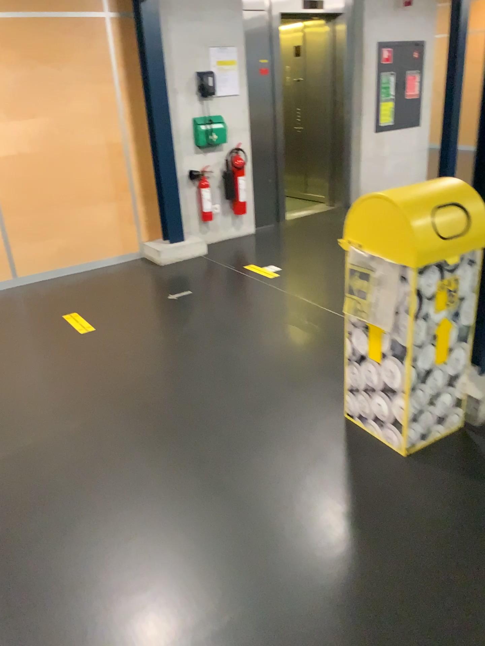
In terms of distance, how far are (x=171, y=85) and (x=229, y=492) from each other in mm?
3889

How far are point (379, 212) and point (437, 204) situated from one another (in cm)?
21

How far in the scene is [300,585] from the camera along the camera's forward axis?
1687 mm

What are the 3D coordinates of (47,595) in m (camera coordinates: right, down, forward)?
(-0.62, 0.89, 1.71)

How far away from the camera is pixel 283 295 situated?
3.98 meters

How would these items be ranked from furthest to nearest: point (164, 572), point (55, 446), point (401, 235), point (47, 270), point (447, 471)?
point (47, 270) > point (55, 446) > point (447, 471) > point (401, 235) > point (164, 572)

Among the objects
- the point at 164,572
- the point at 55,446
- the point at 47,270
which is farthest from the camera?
the point at 47,270

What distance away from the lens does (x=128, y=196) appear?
4977 mm

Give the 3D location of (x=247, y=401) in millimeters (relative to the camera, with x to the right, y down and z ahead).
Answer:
(31, 431, 2703)

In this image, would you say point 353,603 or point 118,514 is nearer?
point 353,603

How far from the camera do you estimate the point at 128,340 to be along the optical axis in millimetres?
3453

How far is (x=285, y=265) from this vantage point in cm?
460

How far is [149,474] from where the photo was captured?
87.7 inches

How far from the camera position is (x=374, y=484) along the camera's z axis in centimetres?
209

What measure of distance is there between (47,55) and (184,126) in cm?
127

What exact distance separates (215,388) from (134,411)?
17.2 inches

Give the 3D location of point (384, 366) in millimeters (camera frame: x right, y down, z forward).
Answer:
(584, 205, 2195)

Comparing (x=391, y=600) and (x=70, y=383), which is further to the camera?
(x=70, y=383)

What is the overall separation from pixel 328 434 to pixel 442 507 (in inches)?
23.4

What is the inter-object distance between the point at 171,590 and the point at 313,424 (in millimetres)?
1033

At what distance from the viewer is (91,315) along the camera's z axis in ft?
12.7

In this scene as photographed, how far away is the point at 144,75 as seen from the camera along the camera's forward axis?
467 centimetres

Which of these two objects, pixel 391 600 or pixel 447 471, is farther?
pixel 447 471
